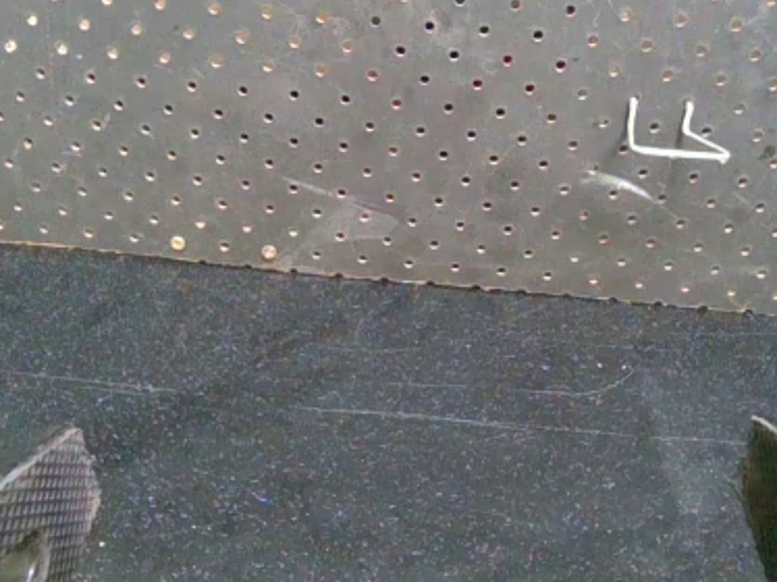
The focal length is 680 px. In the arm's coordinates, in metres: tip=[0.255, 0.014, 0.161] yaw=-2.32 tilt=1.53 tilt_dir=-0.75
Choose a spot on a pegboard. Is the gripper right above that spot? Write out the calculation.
Pegboard: pixel (260, 55)
Where the gripper would land: below the picture
Gap right in the picture: about -0.084 m
Gap up in the picture: about 0.254 m
Picture right, in the arm's axes = (cos(yaw), sin(yaw)) = (cos(-2.32), sin(-2.32)) = (-0.681, -0.732)
Picture up, in the arm's axes = (-sin(yaw), cos(yaw)) = (0.732, -0.681)
Move = gap right * picture right + gap up * picture up = -0.084 * (-0.681, -0.732) + 0.254 * (0.732, -0.681) = (0.243, -0.111) m
Target = tip + move = (0.255, 0.014) + (0.243, -0.111) = (0.498, -0.097) m
Distance to move = sqrt(0.243^2 + (-0.111)^2) = 0.267 m
Lined up (within 0.02 m)? 0.267 >= 0.02, so no
